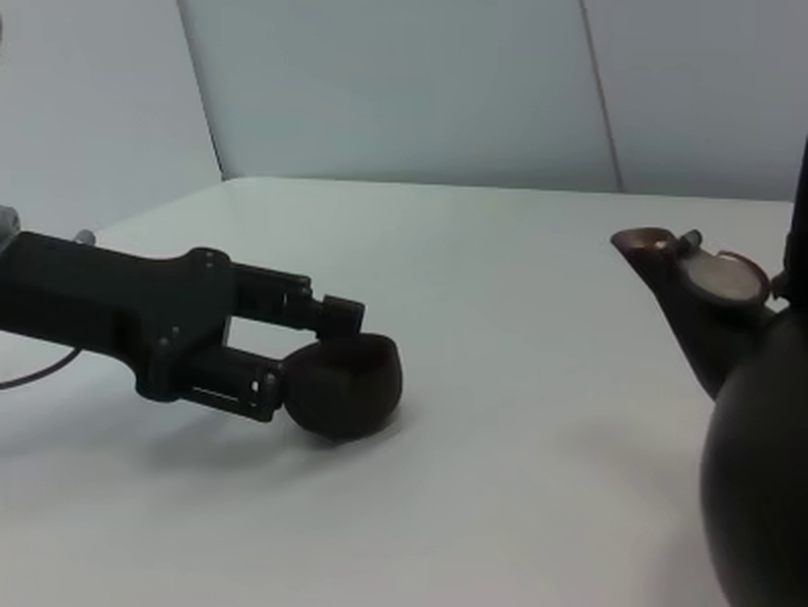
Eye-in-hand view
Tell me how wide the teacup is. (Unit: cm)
4.7
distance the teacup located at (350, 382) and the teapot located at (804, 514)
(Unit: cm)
22.9
